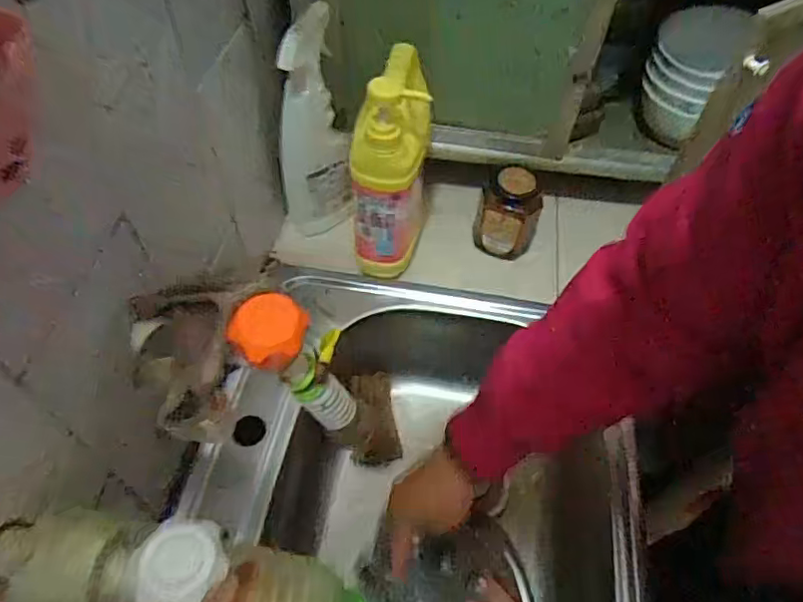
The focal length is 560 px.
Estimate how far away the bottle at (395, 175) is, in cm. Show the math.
Edge pixels: (402, 42), (380, 278)
Real size ~ 24.1 cm
Size in the image = sqrt((402 - 380)**2 + (278 - 42)**2) = 237 px
Distance from the camera = focal length * real size / size in the image = 560 * 24.1 / 237 = 56.9 cm
